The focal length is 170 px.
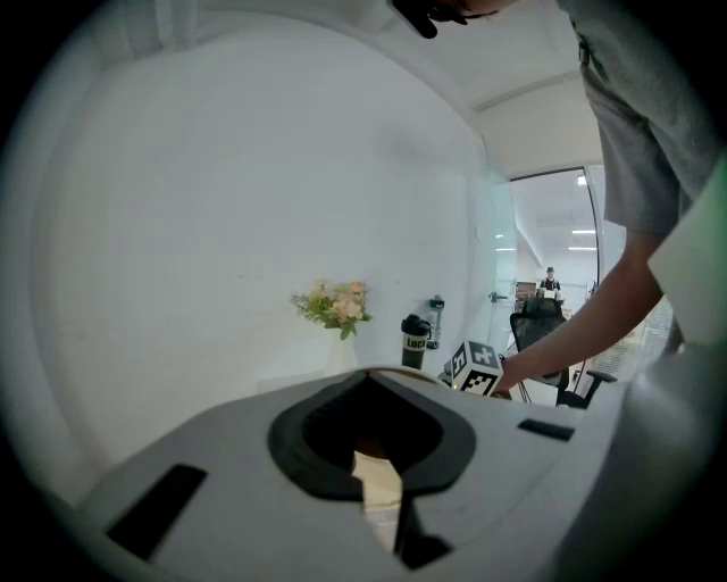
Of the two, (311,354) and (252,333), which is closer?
(252,333)

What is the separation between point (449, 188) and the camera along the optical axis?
0.812m

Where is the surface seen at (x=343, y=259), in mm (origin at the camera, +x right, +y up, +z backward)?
(-68, 97, -547)

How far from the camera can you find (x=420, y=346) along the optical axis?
510 millimetres

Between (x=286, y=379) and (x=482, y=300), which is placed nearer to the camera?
(x=286, y=379)

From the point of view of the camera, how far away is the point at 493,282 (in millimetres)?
1194

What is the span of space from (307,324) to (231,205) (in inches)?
15.97

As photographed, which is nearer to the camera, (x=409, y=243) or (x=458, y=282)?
(x=409, y=243)

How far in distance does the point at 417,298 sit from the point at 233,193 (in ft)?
2.496

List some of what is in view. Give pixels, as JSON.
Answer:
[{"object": "glass partition", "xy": [543, 262]}]

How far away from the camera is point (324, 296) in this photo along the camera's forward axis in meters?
0.385

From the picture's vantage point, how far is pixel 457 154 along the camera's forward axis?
854 mm

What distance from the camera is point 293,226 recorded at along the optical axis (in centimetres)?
46.0

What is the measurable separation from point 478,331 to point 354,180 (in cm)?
126.7

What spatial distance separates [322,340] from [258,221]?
0.404m

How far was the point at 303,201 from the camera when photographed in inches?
18.36

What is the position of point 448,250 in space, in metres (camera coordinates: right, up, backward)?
(0.436, 0.203, -0.831)

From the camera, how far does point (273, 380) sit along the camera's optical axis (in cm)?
45.3
